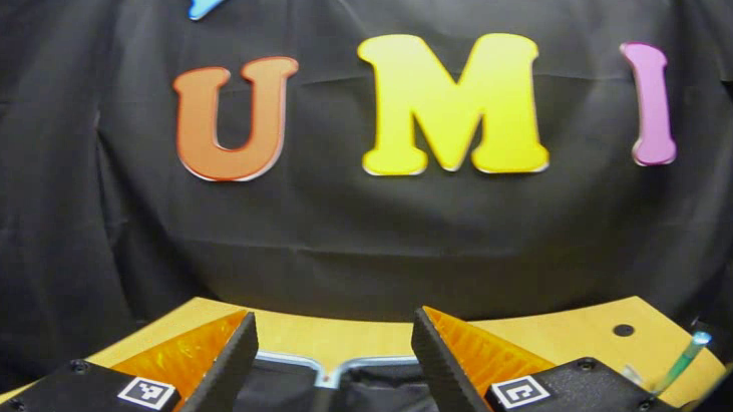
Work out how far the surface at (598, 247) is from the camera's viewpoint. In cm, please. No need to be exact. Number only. 50
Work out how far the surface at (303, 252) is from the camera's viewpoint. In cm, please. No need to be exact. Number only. 58
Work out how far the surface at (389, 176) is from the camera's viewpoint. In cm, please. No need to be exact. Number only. 52
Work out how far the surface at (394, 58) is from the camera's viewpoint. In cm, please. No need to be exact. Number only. 46
